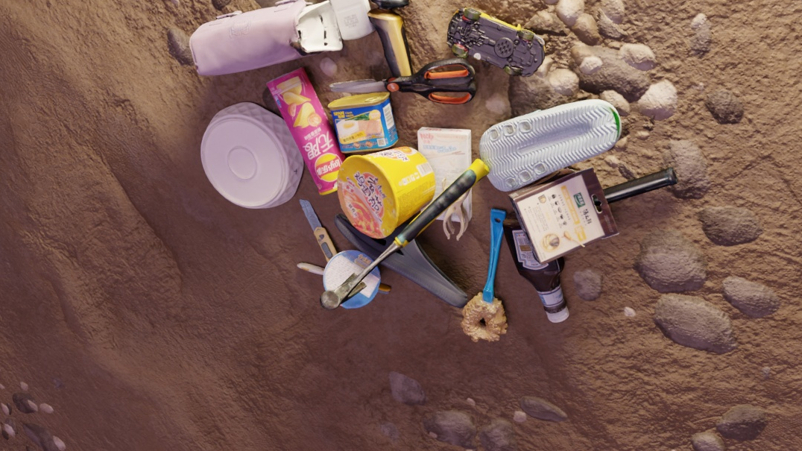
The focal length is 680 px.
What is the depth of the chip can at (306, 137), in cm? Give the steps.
Edges: (280, 75), (337, 190)
True size across the view ~ 21.7 cm
Size in pixels = sqrt((337 - 280)**2 + (190 - 75)**2) = 128 px
Depth = focal length * true size / size in pixels = 680 * 21.7 / 128 = 115.3 cm
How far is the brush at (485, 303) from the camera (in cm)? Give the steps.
Edges: (492, 208), (492, 342)
True size across the view ~ 22.7 cm
Size in pixels = 342 - 208 = 134 px
Depth = focal length * true size / size in pixels = 680 * 22.7 / 134 = 115.2 cm
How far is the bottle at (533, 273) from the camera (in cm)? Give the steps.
Edges: (507, 217), (569, 315)
True size across the view ~ 19.0 cm
Size in pixels = sqrt((569 - 507)**2 + (315 - 217)**2) = 116 px
Depth = focal length * true size / size in pixels = 680 * 19.0 / 116 = 111.4 cm
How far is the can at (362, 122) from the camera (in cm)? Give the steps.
Edges: (335, 129), (393, 117)
True size across the view ~ 9.9 cm
Size in pixels = sqrt((393 - 335)**2 + (129 - 117)**2) = 59 px
Depth = focal length * true size / size in pixels = 680 * 9.9 / 59 = 114.1 cm
